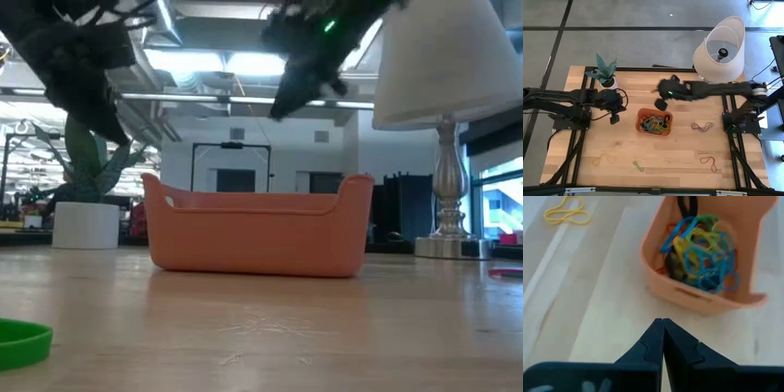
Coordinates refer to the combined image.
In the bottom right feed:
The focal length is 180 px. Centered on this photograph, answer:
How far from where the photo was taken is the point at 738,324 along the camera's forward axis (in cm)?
25.6

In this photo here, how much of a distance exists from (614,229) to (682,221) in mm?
112

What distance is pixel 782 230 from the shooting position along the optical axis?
1.113 feet

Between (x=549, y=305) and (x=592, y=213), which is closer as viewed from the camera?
(x=549, y=305)

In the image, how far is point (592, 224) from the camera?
29.3 cm

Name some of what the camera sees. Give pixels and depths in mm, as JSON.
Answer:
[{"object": "orange bin", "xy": [656, 256], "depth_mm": 271}]

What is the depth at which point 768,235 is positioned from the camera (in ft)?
1.082

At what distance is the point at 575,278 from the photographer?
0.826 feet

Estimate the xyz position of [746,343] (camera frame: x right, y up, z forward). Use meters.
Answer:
(0.125, -0.067, 0.247)

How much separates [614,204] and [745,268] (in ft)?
0.795

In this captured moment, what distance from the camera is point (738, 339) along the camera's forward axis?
0.248m

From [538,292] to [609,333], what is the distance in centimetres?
11.8

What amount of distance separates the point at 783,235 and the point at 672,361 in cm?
36.5

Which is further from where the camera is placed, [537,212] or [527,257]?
[537,212]

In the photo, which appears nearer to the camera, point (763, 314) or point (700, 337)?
point (700, 337)

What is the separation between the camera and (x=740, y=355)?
0.239m

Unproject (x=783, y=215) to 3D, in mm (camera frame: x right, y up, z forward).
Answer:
(248, 149, 355)

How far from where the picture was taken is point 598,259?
0.880ft
